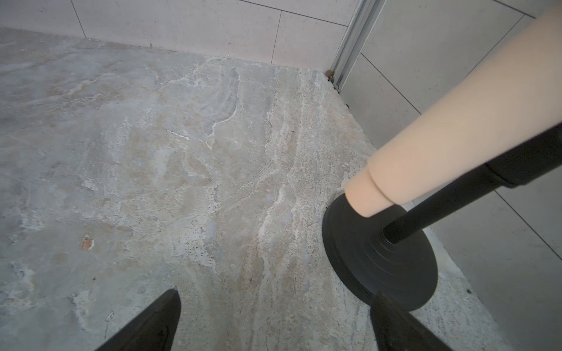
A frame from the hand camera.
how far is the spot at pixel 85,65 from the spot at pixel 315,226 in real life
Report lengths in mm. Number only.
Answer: 344
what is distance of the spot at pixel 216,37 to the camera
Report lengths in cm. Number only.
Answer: 35.4
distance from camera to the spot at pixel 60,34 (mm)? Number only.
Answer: 302
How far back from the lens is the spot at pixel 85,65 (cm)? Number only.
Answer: 25.5
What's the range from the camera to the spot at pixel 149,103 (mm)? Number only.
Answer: 243
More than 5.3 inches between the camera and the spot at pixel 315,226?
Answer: Yes
